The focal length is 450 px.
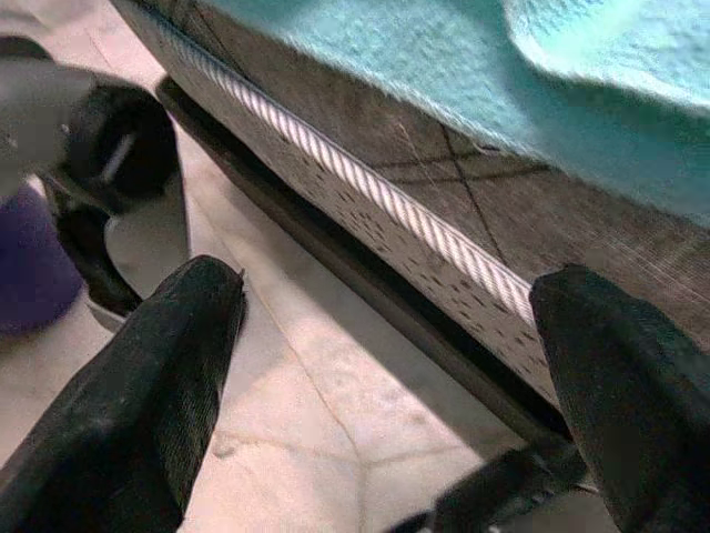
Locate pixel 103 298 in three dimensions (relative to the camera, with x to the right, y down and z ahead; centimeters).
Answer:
(-22.2, 3.1, 39.8)

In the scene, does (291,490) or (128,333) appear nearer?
(128,333)

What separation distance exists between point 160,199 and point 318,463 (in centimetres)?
33.9

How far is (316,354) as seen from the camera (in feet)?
1.837

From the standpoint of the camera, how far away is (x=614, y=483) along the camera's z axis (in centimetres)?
7.3

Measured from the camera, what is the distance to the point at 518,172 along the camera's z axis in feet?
0.369

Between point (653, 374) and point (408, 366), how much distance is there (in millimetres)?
481

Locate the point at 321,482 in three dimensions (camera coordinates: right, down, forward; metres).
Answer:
(-0.038, 0.247, 0.509)

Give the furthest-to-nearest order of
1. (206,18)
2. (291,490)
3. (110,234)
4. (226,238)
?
(226,238), (291,490), (110,234), (206,18)

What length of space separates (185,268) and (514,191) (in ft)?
0.275

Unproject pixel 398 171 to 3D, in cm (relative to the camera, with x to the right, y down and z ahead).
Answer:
(1.5, -3.2, 16.0)

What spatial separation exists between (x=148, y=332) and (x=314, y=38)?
0.344ft

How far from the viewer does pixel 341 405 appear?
533mm

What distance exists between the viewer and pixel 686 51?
82 mm

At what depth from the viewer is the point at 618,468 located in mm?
71

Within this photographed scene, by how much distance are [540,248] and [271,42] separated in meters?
0.118

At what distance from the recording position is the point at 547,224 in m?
0.118

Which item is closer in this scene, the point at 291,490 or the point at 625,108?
the point at 625,108

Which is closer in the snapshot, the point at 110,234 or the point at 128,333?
the point at 128,333

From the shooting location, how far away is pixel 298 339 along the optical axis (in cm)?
57.1

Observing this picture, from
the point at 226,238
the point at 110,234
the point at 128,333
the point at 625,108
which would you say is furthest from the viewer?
the point at 226,238

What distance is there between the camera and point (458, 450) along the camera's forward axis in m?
0.490

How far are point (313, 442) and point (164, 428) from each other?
499 mm
